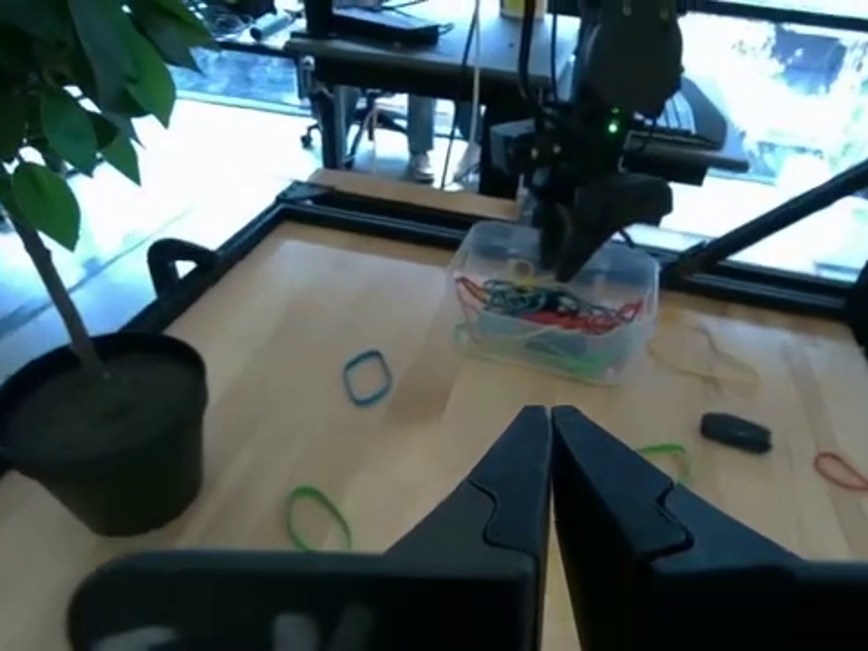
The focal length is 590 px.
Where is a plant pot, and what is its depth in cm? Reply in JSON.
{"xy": [100, 434], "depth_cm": 35.2}
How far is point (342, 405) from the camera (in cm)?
51.1
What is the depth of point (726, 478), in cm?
48.3
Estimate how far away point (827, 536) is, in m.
0.44
